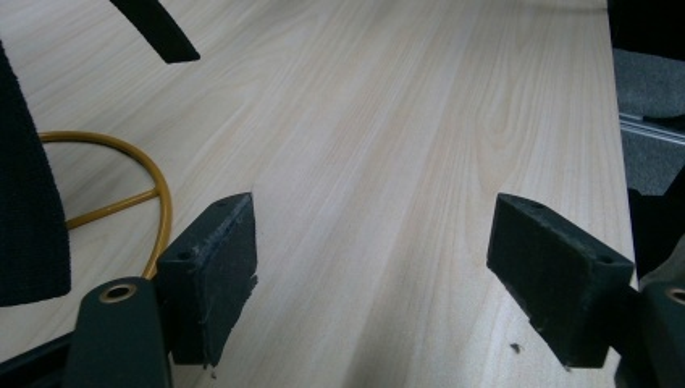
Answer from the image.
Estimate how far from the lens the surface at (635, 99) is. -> Around 125.4 cm
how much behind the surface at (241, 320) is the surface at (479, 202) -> Around 3.8 cm
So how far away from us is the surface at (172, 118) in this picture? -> Around 22.0 cm
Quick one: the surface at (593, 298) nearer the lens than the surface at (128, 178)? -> Yes
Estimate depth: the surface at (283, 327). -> Around 14.3 cm
